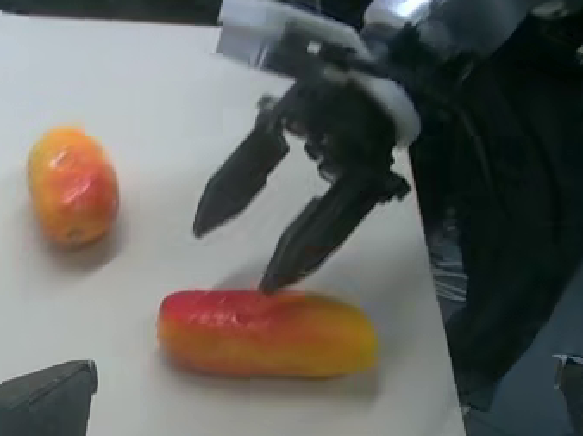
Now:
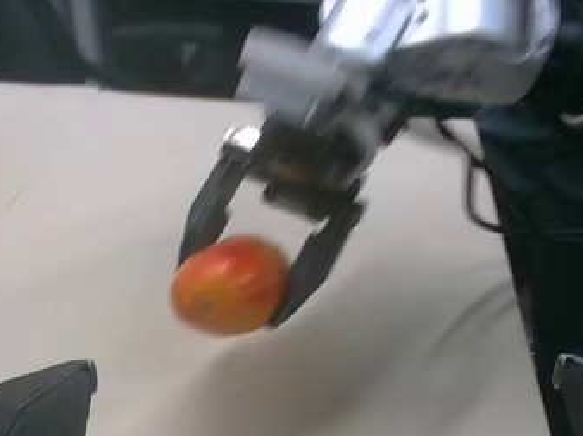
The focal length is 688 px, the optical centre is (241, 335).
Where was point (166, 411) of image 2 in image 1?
[83, 323]
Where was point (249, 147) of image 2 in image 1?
moved
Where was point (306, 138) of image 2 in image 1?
moved
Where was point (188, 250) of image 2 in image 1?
moved
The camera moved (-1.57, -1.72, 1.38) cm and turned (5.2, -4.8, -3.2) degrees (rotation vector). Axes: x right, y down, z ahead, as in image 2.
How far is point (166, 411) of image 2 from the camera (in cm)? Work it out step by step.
Same point in image 1: (83, 323)
Lens distortion: small
Corrected for the turn = (83, 323) rotated by (-5.2, 4.8, 3.2) degrees = (142, 378)
Parallax in y = 378 - 411 = -33 px
Pixels from centre = 378 - 335 = 43 px
Depth = (focal length × move down - pixels from centre × move ahead) / parallax = (688 × (-1.72) - 43 × 1.38) / (-33) = (-1183.36 - 59.34) / (-33) = -1242.7 / (-33) = 37.7 cm
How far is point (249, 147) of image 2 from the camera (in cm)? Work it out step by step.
Same point in image 1: it moved, so can't triangulate
Estimated depth ≈ 34.4 cm
